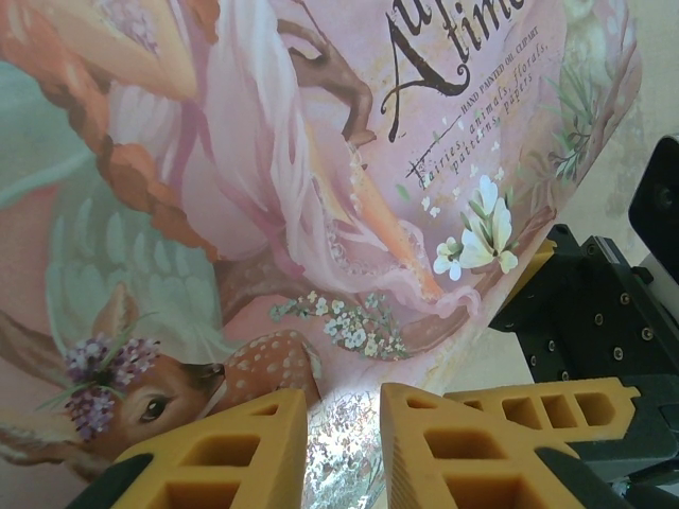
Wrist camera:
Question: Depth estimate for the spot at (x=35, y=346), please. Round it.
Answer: 7 cm

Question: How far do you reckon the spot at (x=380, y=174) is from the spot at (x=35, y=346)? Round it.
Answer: 8 cm

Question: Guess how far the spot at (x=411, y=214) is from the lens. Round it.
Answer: 11 cm

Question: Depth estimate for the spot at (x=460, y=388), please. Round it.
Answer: 26 cm

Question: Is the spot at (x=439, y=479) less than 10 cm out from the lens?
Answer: Yes

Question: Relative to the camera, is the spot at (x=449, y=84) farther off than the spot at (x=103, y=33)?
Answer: Yes

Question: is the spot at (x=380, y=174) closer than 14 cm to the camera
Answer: Yes

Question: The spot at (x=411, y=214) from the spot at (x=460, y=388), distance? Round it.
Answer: 19 cm

